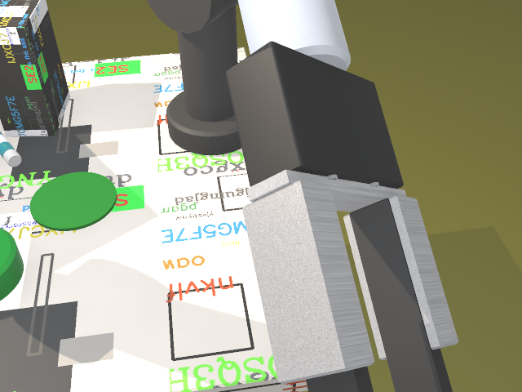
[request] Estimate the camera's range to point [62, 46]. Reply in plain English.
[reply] Close to 225.9 cm.
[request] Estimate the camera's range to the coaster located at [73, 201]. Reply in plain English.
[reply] Close to 67.7 cm.
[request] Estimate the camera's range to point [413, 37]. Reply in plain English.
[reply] Close to 228.2 cm.
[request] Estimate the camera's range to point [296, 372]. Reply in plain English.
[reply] Close to 22.7 cm.
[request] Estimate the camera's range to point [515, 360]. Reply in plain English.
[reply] Close to 124.3 cm.
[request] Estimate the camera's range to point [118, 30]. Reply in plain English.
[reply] Close to 235.2 cm.
